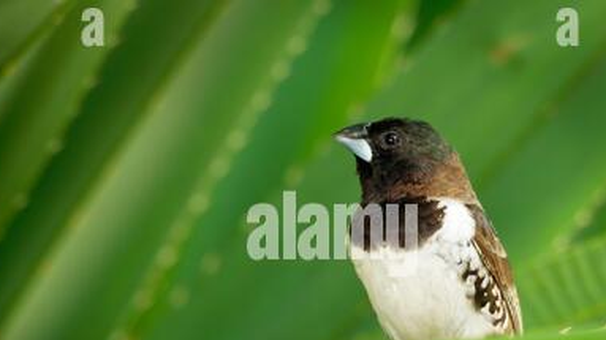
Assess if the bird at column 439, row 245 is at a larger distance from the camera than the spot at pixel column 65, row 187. yes
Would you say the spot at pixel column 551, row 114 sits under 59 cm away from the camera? yes
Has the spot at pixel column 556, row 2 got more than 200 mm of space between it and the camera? yes
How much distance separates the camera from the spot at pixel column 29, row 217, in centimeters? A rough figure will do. The camera is 31 cm from the spot at pixel column 29, row 217.
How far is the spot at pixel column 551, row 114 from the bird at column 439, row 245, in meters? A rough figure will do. Around 0.07 m, point to point.
